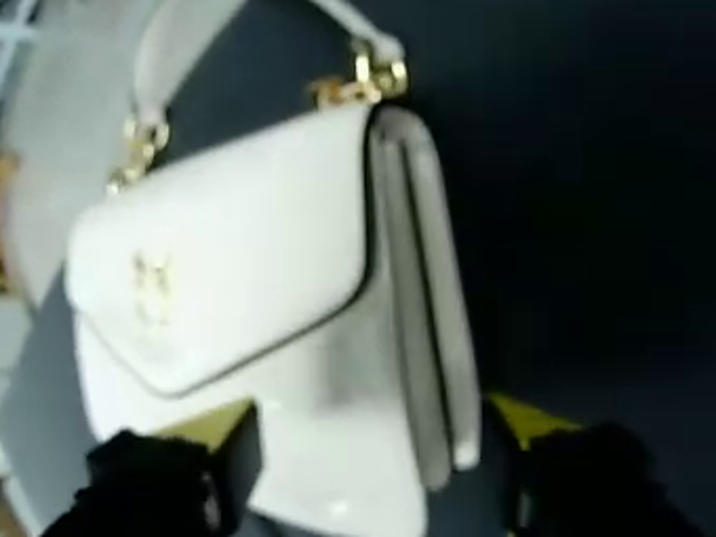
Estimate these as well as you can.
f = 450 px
How far does the thin white handle seen at (243, 7) sit from pixel (7, 239)?
Options: 3.43 m | 5.39 m
Answer: 3.43 m
Which is nearer to the camera, would you say: pixel (262, 506) or the thin white handle seen at (243, 7)?
Options: pixel (262, 506) | the thin white handle seen at (243, 7)
Answer: pixel (262, 506)
Need depth of pixel (590, 369) from the camera.
Options: 0.30 m | 0.14 m
Answer: 0.14 m
Which is closest to the camera between pixel (373, 68) and pixel (7, 239)?
Options: pixel (7, 239) | pixel (373, 68)
Answer: pixel (373, 68)
How far is pixel (597, 97) from where the picture was taken?
Options: 0.12 m | 0.27 m
Answer: 0.12 m
Give me the direct distance from pixel (597, 97) to pixel (281, 525).
Options: 0.55 m | 0.27 m
Answer: 0.27 m
At what distance from the camera does pixel (607, 81) appear?
Options: 0.52 m | 0.06 m | 0.25 m | 0.12 m
Answer: 0.12 m
